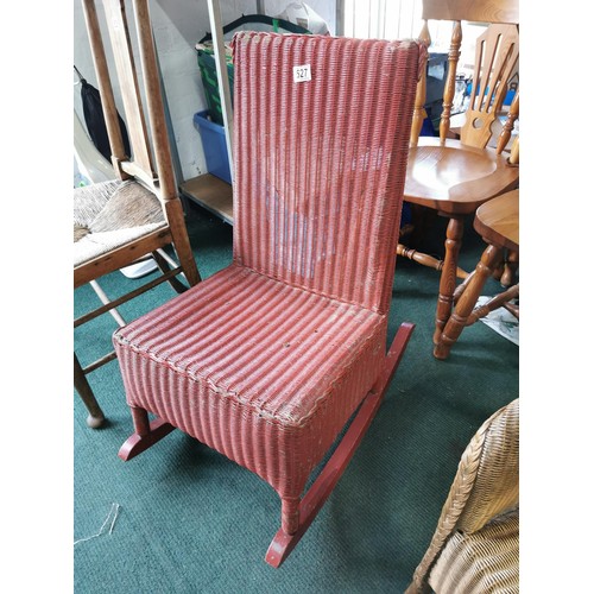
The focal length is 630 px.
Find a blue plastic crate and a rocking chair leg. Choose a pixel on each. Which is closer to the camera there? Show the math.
Blue plastic crate: at (213, 145), depth ≈ 208.2 cm
Rocking chair leg: at (337, 459), depth ≈ 127.9 cm
Comparison: 127.9 < 208.2
Closer: rocking chair leg
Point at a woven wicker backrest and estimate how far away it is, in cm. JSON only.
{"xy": [321, 160], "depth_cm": 119.9}
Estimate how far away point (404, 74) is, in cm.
108.6
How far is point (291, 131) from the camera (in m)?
1.211
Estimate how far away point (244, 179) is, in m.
1.296
